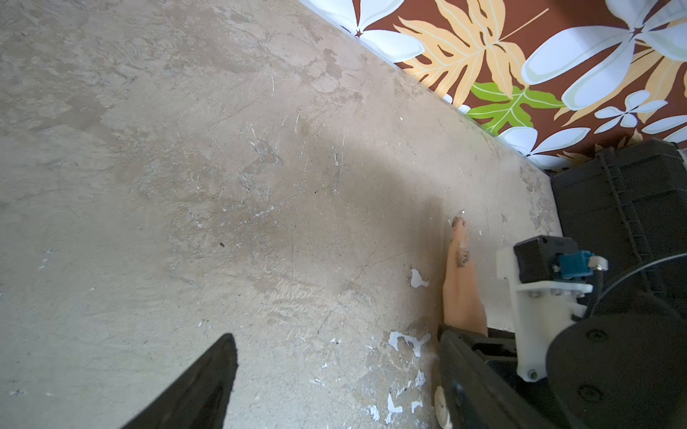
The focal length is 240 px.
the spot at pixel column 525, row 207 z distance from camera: 0.488 m
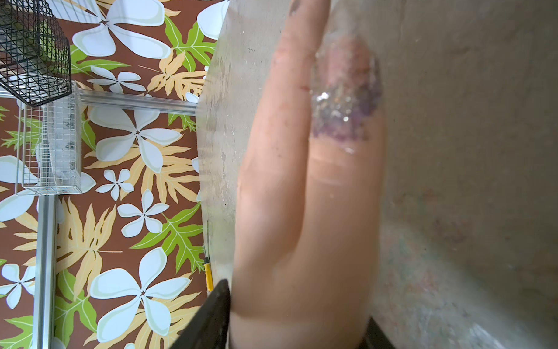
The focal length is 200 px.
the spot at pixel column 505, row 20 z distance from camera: 0.081 m
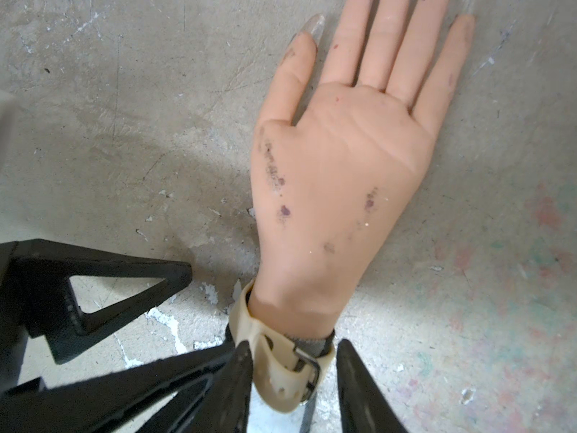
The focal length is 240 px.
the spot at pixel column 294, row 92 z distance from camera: 0.129 m
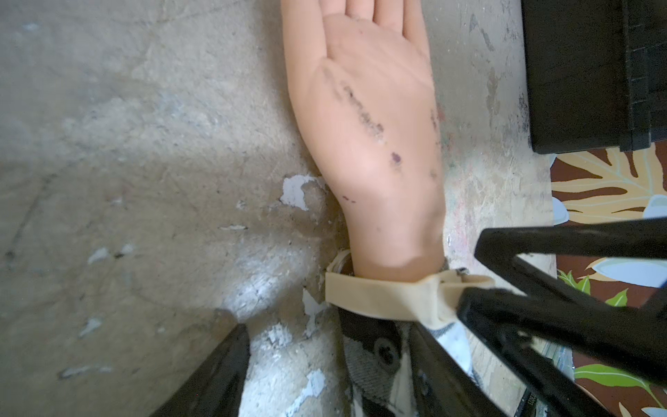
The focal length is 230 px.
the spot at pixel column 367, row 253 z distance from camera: 0.106 m
